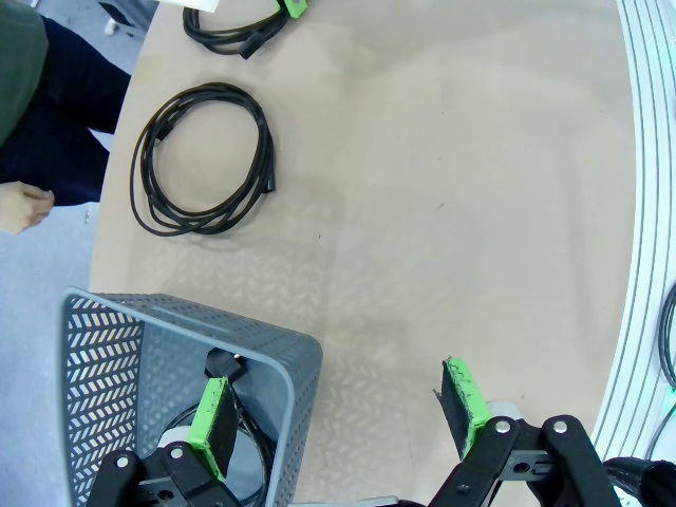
Point (x=565, y=473) and point (x=260, y=263): which one is nearer to the camera?
Answer: Point (x=565, y=473)
Point (x=37, y=158) and point (x=615, y=94): which one is nearer to the camera?
Answer: Point (x=615, y=94)
Need depth of point (x=306, y=365) from the camera.
Answer: About 29.1 centimeters
What's the depth to point (x=598, y=325)?
Answer: About 31.0 centimeters
